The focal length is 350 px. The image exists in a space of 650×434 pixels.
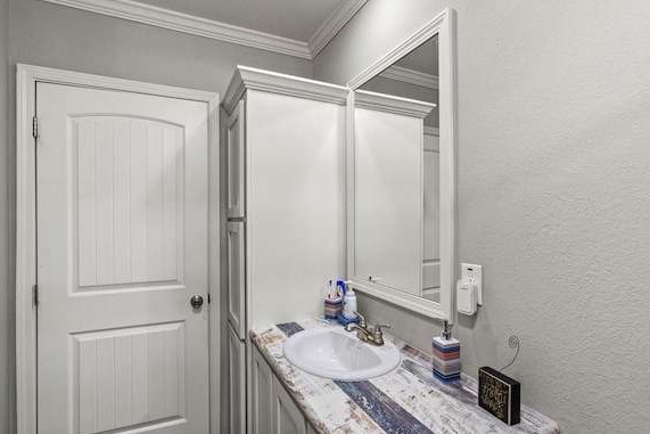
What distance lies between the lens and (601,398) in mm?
771

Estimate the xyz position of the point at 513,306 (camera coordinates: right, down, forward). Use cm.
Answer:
(54, 26, 97)

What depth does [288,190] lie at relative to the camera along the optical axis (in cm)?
169

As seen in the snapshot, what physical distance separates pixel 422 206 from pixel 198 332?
1.47 metres

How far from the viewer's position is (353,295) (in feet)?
5.37

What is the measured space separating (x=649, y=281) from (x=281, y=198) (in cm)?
133

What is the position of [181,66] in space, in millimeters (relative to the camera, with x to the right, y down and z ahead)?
(-819, -858, 2032)

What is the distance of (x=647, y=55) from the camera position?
718mm

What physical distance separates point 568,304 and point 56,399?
224cm

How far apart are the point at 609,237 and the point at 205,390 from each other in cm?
204

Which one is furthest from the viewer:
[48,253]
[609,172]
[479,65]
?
[48,253]

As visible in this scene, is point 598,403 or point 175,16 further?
point 175,16

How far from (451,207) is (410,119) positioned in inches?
17.1

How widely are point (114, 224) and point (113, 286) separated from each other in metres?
0.32

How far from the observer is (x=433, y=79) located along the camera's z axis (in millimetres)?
1256

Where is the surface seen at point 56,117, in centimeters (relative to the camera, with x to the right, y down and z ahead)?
(-132, -49, 175)

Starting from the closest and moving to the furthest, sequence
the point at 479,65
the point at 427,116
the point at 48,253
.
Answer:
the point at 479,65 < the point at 427,116 < the point at 48,253

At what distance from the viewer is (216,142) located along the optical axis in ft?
6.75

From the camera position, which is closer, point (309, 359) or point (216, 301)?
point (309, 359)

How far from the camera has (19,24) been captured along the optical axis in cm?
173

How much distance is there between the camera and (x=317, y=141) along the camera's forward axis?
175cm

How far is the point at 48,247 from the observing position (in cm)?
173

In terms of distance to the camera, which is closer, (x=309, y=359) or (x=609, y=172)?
(x=609, y=172)
